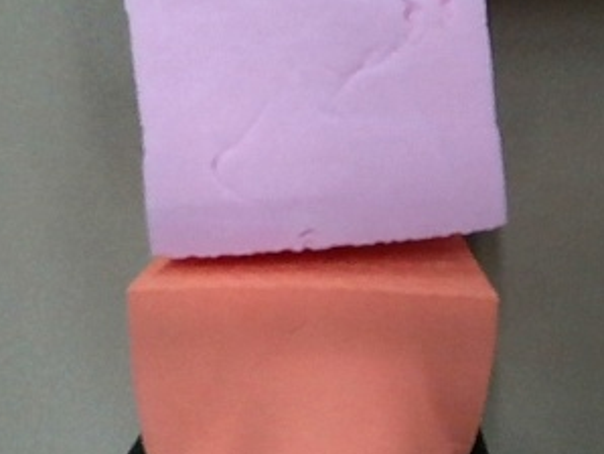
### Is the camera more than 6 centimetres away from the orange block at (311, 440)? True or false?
true

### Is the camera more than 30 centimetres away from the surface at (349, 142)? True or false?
false

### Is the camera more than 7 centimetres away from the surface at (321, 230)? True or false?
true

